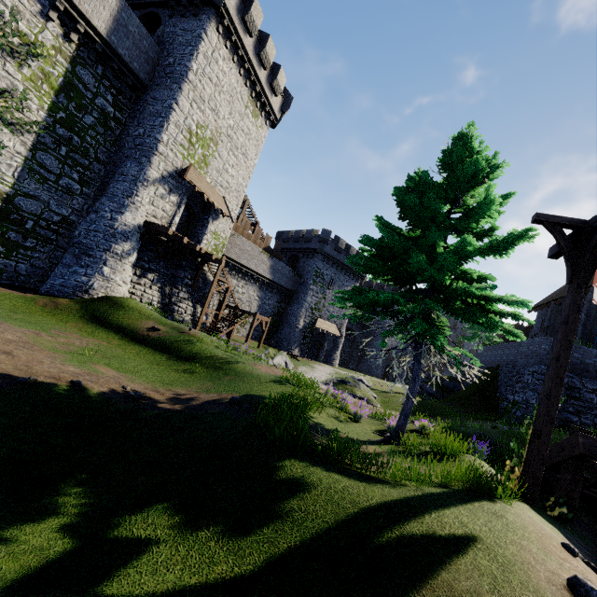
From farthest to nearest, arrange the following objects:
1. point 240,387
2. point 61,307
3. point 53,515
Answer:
point 61,307
point 240,387
point 53,515

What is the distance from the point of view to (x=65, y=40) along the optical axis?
1474cm

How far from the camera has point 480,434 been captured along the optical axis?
1130 centimetres

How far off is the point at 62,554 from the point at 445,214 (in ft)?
32.7

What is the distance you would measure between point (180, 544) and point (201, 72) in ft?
77.6

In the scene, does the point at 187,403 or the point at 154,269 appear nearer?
the point at 187,403

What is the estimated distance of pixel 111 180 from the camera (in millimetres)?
17844

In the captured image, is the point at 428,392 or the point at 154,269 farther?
the point at 428,392

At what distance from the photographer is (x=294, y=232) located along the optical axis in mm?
43719

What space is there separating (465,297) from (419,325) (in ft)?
5.46

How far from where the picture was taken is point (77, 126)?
1620cm

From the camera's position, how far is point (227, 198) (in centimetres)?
2466

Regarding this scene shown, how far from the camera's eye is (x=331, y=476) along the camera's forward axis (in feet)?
15.2

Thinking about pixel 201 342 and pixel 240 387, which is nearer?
pixel 240 387

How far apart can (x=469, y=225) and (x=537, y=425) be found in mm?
5553

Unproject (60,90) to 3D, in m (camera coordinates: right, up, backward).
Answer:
(-12.03, 10.53, -15.07)

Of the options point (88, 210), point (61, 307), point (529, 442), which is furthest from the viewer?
point (88, 210)

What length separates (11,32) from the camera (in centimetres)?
1273

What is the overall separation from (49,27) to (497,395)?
114 feet

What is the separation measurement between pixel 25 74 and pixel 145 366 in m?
14.8

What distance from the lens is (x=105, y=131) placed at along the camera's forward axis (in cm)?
1756

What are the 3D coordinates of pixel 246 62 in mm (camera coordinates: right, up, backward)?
(-3786, 17292, -21828)

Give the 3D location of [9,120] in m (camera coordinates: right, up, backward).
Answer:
(-13.25, 8.15, -13.70)
